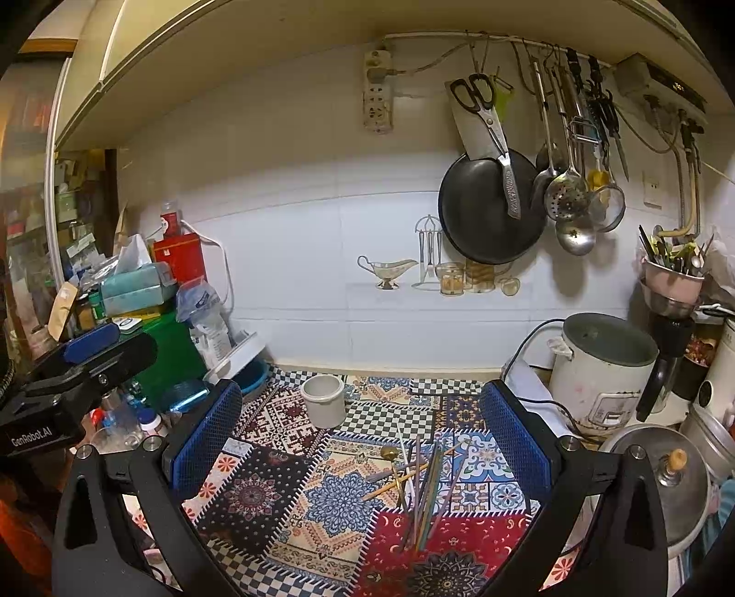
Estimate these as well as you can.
the surface at 309,216 depth estimate: 0.626 m
the surface at 309,216 distance from the surface at 506,519: 0.721 m
the surface at 506,519 camera distance: 0.306 m
est. distance the surface at 313,198 to the surface at 386,393: 0.497 m
the surface at 463,190 compared to the surface at 143,316, nearer: The surface at 463,190
straight-line distance the surface at 463,190 to the surface at 143,316: 0.786 m
the surface at 446,298 distance from lens: 0.625 m
